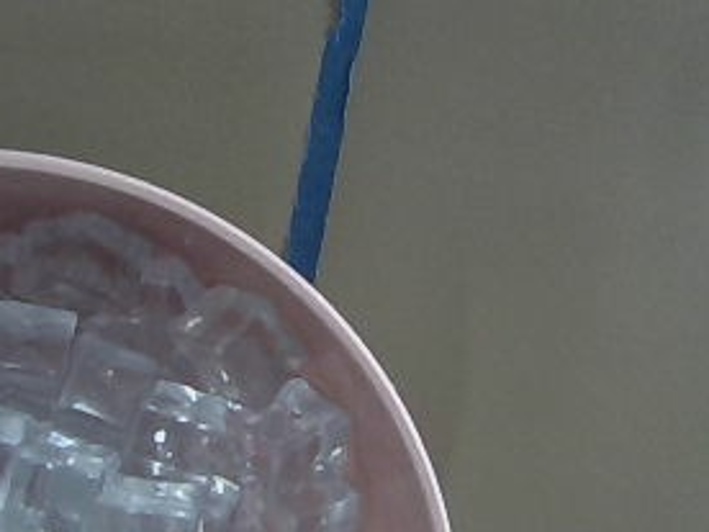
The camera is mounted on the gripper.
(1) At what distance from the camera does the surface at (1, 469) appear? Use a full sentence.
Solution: From the viewpoint of this photo, the surface at (1, 469) is 282 mm away.
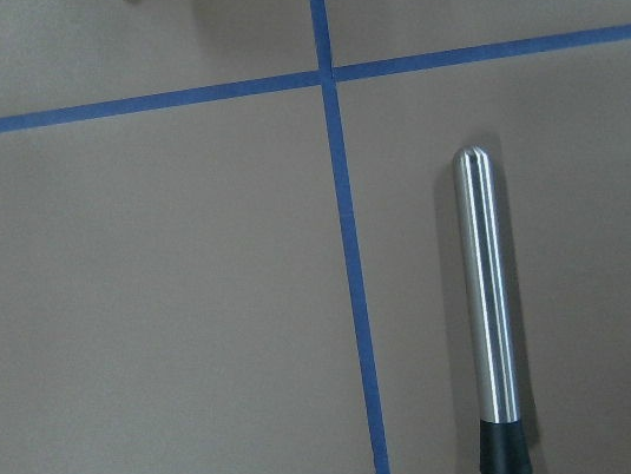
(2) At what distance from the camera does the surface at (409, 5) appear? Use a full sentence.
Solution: From the viewpoint of this photo, the surface at (409, 5) is 359 mm away.
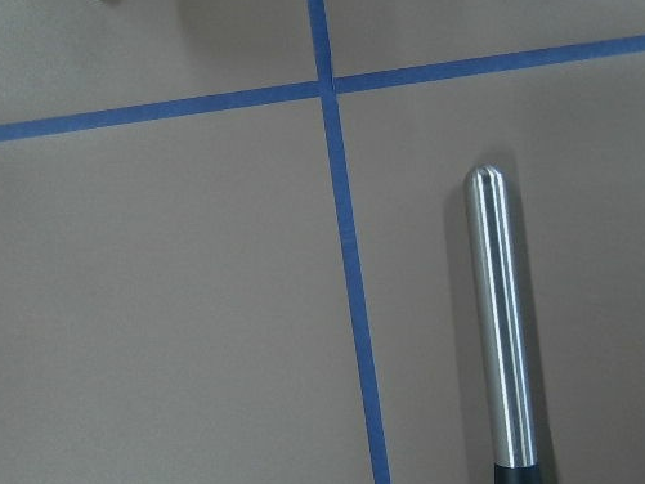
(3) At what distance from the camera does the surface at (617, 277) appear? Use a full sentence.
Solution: From the viewpoint of this photo, the surface at (617, 277) is 352 mm away.
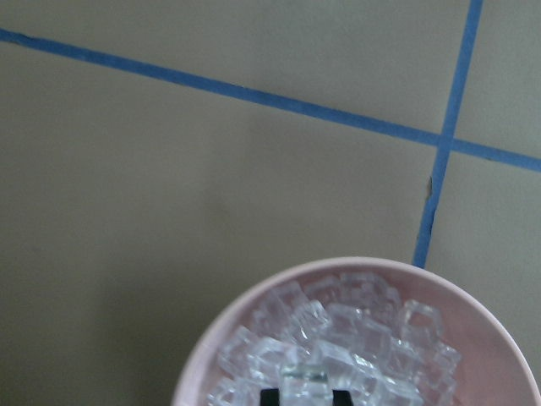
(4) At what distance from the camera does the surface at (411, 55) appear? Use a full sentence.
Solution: From the viewpoint of this photo, the surface at (411, 55) is 310 mm away.
